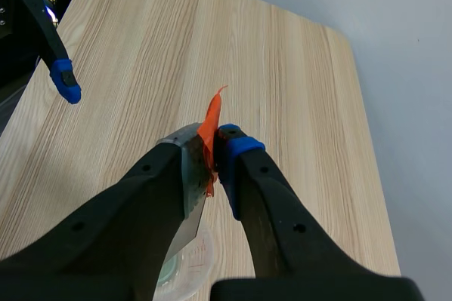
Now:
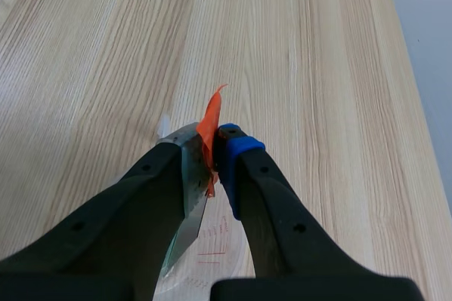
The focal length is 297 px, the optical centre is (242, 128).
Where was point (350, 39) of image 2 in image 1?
[312, 93]
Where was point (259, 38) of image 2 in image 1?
[236, 99]
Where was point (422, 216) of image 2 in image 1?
[367, 235]
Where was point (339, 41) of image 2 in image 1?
[302, 95]
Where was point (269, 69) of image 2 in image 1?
[244, 123]
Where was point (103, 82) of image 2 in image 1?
[120, 144]
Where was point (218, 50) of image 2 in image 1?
[204, 112]
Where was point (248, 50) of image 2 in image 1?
[227, 110]
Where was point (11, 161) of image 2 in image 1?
[61, 205]
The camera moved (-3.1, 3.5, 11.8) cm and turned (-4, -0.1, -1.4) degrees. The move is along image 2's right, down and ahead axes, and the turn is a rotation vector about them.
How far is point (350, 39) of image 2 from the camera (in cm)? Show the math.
In image 1: (312, 93)
Lens distortion: small
Without the rotation = (312, 93) rotated by (4, 0.1, 1.4) degrees = (314, 74)
Parallax in x = 314 - 350 = -36 px
Pixels from centre = 314 - 242 = 72 px
Depth = (focal length * move right - pixels from centre * move ahead) / parallax = (297 * (-3.1) - 72 * 11.8) / (-36) = (-920.7 - 849.6) / (-36) = -1770.3 / (-36) = 49.2 cm
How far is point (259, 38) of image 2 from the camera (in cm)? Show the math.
In image 1: (236, 99)
Lens distortion: small
Without the rotation = (236, 99) rotated by (4, 0.1, 1.4) degrees = (237, 78)
Parallax in y = 78 - 38 = 40 px
Pixels from centre = 78 - 128 = -50 px
Depth = (focal length * move down - pixels from centre * move ahead) / parallax = (297 * 3.5 - (-50) * 11.8) / 40 = (1039.5 - (-590)) / 40 = 1629.5 / 40 = 40.7 cm
